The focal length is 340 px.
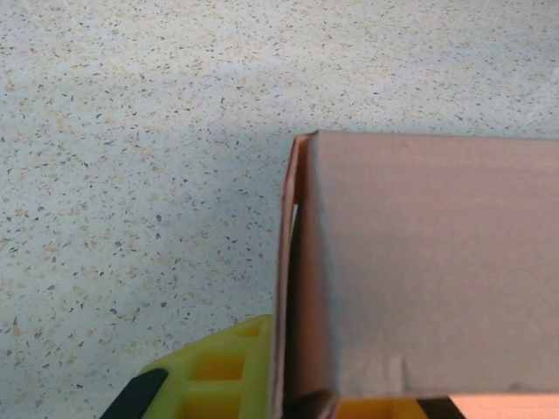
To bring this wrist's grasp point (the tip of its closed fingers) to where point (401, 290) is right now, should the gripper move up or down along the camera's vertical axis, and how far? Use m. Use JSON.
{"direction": "up", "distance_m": 0.024}

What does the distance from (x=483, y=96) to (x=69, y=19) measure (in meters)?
0.35

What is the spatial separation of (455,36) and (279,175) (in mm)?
244

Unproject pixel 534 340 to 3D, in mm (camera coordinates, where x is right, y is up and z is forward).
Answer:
(32, -16, 41)

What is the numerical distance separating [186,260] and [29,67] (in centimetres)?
19.2

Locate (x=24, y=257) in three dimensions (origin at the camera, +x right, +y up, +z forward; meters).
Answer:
(-0.140, -0.026, 0.185)

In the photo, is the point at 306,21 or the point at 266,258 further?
the point at 306,21

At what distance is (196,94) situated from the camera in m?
0.25

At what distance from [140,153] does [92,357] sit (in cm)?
12.4

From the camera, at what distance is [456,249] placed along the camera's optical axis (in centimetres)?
4.7

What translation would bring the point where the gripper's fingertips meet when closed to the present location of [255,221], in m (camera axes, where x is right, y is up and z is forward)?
(-0.016, 0.027, 0.119)

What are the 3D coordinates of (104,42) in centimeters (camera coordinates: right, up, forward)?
(-13.8, 13.2, 26.6)

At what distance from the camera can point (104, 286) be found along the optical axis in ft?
0.60

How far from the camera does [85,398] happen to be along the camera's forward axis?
0.16 m

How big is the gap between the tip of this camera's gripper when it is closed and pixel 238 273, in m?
0.10

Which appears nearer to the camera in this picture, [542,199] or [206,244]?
[542,199]

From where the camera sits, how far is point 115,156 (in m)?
0.22

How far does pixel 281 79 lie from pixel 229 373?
24.2 centimetres

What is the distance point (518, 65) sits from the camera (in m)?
0.32

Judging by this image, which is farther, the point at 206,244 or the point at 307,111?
the point at 307,111

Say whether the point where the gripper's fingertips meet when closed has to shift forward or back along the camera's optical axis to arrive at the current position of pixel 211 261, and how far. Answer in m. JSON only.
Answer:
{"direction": "forward", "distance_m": 0.104}

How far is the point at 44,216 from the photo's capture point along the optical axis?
0.645 ft

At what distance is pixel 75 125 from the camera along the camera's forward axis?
0.23 m

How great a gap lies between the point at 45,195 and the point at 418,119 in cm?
26.8

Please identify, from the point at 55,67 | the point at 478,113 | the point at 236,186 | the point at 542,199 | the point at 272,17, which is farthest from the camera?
the point at 272,17

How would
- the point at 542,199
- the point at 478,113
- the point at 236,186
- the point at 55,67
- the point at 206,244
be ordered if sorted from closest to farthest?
the point at 542,199 → the point at 206,244 → the point at 236,186 → the point at 55,67 → the point at 478,113

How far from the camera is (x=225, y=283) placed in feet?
0.63
